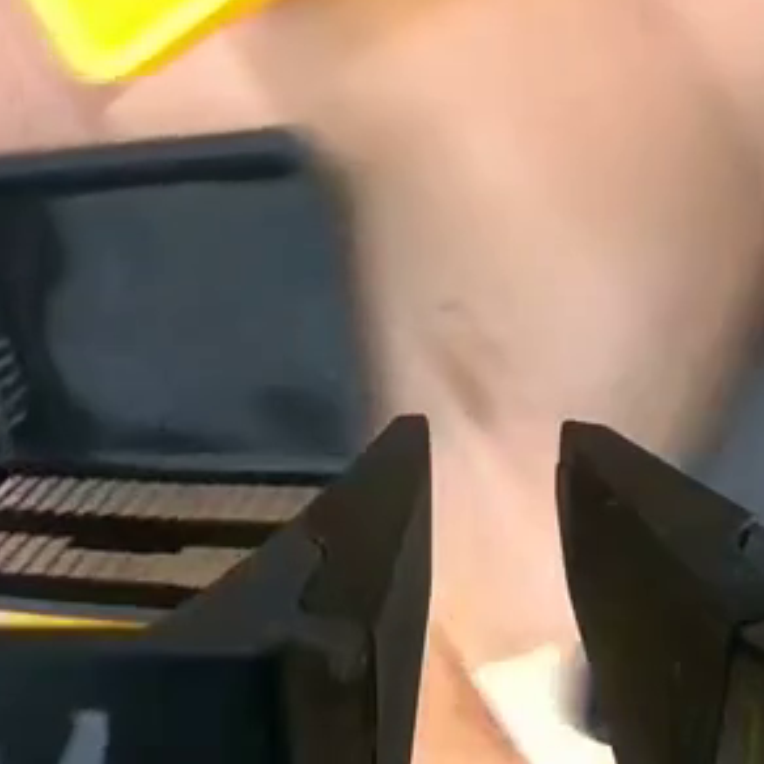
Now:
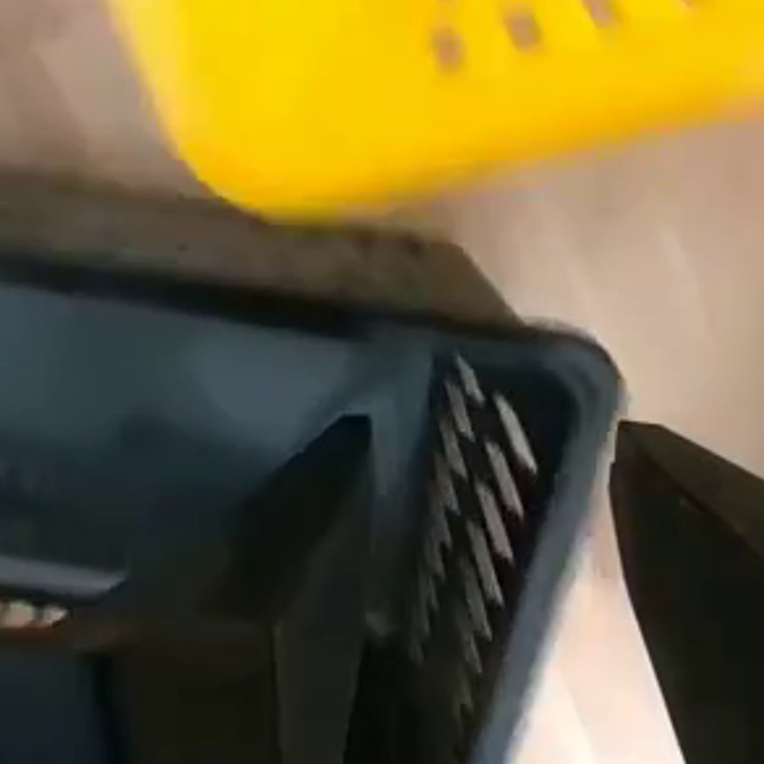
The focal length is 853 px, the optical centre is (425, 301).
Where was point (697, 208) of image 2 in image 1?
[463, 107]
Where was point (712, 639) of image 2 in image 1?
on the gripper
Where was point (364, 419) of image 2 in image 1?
on the gripper
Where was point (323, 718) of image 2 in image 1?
on the gripper
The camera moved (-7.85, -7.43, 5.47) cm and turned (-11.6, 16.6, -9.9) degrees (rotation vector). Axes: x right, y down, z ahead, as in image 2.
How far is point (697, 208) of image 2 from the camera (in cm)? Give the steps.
Match in image 1: (463, 107)
Lens distortion: small
Without the rotation = (463, 107) rotated by (11.6, -16.6, 9.9) degrees = (258, -106)
Disparity in x = 258 - 697 = -439 px
Pixels from centre = 258 - 425 = -167 px
Depth = (focal length × move right - pixels from centre × move ahead) / disparity = (853 × (-7.85) - (-167) × 5.47) / (-439) = (-6696.05 - (-913.49)) / (-439) = -5782.56 / (-439) = 13.2 cm
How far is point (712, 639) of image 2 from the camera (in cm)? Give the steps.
Match in image 1: it moves with the camera, so can't triangulate
Depth by eye ≈ 8.0 cm
